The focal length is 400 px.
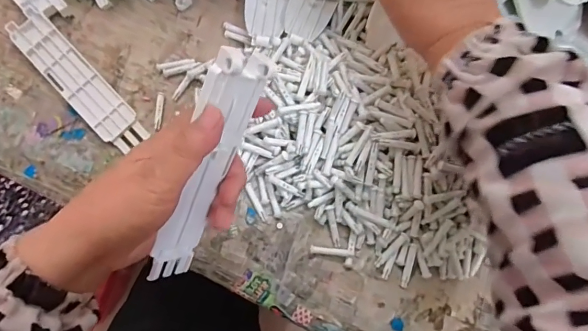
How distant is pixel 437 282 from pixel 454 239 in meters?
0.042

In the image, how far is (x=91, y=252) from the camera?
22.6 cm

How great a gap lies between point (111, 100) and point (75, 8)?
0.134 metres

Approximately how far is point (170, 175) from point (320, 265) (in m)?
0.186

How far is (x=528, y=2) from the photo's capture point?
0.422m

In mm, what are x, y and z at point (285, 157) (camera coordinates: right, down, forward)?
(-8, -7, 364)

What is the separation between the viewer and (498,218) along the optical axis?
223mm

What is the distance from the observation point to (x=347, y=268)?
1.188 ft

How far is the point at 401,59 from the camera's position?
1.280 feet

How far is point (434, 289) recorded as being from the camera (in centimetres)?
36.0

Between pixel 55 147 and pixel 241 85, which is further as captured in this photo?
pixel 55 147

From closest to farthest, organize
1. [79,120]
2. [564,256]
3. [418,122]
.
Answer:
[564,256]
[418,122]
[79,120]

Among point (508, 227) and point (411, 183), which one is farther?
point (411, 183)

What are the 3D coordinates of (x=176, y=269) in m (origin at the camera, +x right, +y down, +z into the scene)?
(-0.093, 0.082, 0.316)

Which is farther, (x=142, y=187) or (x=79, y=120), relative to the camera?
(x=79, y=120)

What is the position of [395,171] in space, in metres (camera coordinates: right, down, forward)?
(0.090, 0.005, 0.357)

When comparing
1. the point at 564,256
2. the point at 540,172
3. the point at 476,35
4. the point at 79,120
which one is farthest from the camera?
the point at 79,120

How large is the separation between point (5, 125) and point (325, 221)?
32.3 cm

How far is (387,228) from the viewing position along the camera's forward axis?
14.09 inches

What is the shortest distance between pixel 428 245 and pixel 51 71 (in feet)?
1.312

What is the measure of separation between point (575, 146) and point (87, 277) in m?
0.288

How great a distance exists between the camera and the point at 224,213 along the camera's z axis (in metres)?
0.284

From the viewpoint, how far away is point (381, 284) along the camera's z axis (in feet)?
1.176
